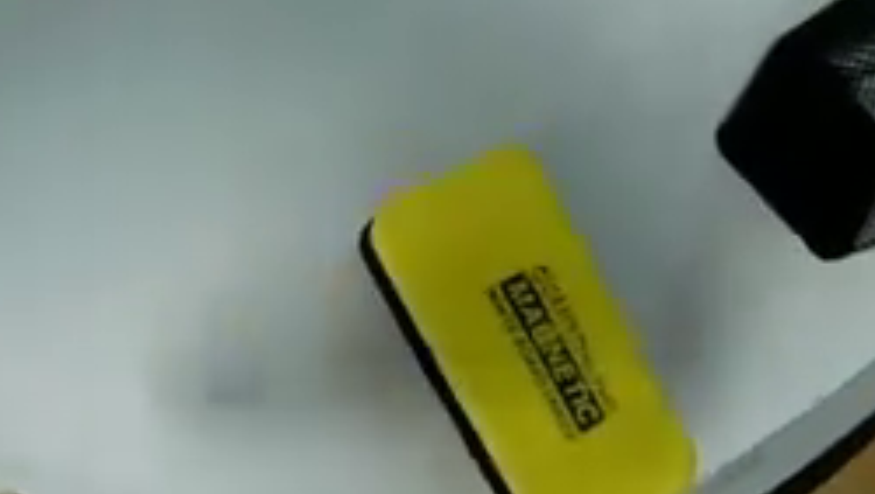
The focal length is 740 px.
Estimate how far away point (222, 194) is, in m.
0.199
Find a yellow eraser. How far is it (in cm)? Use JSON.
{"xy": [481, 264], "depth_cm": 19.1}
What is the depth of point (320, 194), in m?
0.207
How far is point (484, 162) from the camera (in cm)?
19.9
